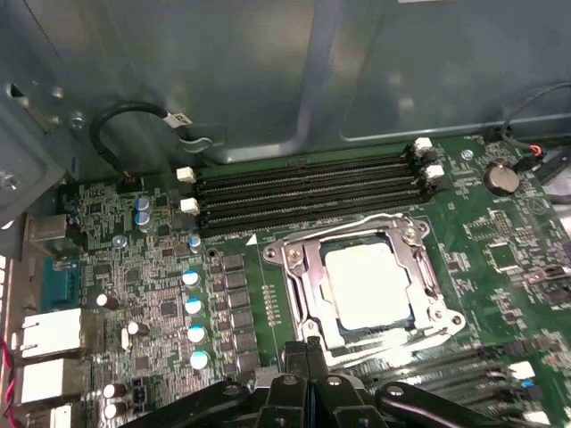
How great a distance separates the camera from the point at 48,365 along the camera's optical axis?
144 millimetres

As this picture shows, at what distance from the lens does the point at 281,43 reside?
0.153 metres

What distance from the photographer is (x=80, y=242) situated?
0.620ft

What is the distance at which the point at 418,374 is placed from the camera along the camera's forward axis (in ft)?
0.588

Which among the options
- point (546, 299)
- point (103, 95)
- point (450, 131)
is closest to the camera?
point (103, 95)

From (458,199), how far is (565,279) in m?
0.073

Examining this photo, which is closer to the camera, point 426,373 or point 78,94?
point 78,94

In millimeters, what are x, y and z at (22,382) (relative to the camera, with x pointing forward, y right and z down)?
(140, -105, 66)

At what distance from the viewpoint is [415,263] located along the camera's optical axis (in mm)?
199

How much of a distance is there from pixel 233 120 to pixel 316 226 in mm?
76

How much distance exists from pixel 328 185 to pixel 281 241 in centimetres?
4.7

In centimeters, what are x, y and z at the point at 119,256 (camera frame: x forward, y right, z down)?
(19.3, -9.0, 2.1)

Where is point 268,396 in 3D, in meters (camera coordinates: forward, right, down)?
(0.100, -0.004, 0.051)

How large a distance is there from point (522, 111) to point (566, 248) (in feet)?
0.313

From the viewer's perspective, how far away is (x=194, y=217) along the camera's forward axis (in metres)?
0.189

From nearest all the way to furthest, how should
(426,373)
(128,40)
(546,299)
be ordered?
1. (128,40)
2. (426,373)
3. (546,299)

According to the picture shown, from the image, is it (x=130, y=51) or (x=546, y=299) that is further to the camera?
(x=546, y=299)

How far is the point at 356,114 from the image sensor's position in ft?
0.680

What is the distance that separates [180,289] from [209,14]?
13.1 centimetres

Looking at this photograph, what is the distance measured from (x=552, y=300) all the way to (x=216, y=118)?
21.9 centimetres

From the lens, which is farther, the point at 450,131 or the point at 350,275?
the point at 450,131

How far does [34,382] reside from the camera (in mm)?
141

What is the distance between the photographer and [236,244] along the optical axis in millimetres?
202
